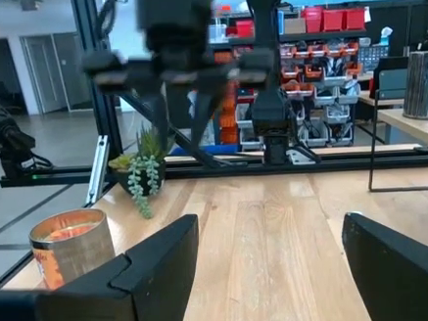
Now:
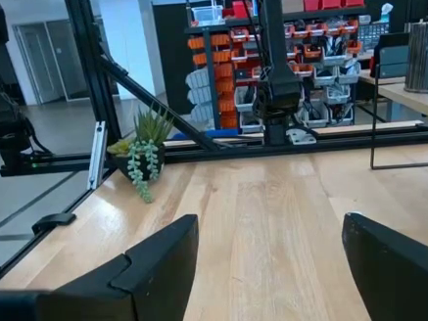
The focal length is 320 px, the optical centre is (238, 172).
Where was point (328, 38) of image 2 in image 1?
[329, 59]
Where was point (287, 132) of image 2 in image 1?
[287, 152]
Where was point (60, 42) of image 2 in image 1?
[65, 54]
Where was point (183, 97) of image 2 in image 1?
[185, 111]
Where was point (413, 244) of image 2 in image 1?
on the gripper
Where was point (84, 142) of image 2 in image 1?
[85, 154]
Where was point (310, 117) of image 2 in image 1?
[310, 136]
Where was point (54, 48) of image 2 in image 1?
[59, 60]
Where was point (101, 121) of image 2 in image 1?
[103, 135]
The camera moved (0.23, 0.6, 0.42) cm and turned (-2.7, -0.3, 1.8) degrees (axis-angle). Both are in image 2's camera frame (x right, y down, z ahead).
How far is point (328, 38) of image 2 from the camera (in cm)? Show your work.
In image 1: (329, 59)
Lens distortion: small
With the camera's turn undone = (329, 59) rotated by (2.7, 0.3, -1.8) degrees = (329, 39)
Shift in x = 329 − 328 = 1 px, too small to triangulate
Depth ≈ 212.8 cm
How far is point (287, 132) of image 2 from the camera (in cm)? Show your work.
In image 1: (287, 152)
Lens distortion: small
With the camera's turn undone = (287, 152) rotated by (2.7, 0.3, -1.8) degrees = (288, 135)
Shift in y = 135 − 132 = 3 px, too small to triangulate
Depth ≈ 72.3 cm
